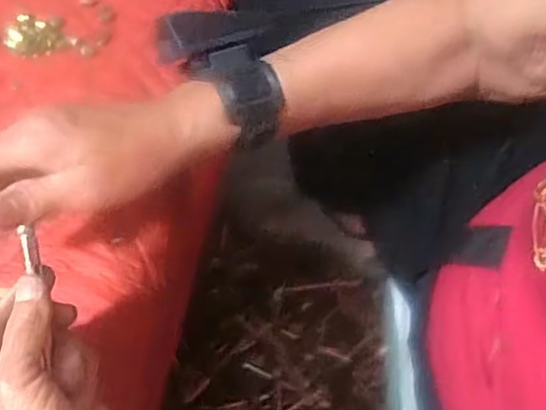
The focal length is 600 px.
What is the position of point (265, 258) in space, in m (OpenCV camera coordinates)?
(-0.017, 0.073, 0.877)

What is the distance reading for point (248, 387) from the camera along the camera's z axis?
2.299 feet

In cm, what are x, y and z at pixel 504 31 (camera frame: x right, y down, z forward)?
(12.2, -9.5, 34.6)

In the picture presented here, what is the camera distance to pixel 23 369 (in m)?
0.280

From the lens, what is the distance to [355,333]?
0.784 m

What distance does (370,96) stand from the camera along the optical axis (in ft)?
1.221

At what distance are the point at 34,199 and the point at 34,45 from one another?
25.1 cm

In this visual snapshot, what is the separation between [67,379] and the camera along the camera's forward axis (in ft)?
0.993

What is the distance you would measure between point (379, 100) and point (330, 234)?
20.54 inches

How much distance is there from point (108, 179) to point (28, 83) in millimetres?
219

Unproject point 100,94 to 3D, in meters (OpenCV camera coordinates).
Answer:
(-0.143, -0.091, 0.475)

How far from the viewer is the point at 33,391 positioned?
0.905 feet

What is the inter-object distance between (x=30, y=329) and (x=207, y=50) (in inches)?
7.29

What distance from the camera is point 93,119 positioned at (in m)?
0.313

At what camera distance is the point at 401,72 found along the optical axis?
36.8 centimetres

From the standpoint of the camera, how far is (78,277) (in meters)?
0.403

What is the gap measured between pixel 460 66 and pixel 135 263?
0.243m

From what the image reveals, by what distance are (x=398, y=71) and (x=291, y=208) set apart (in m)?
0.522
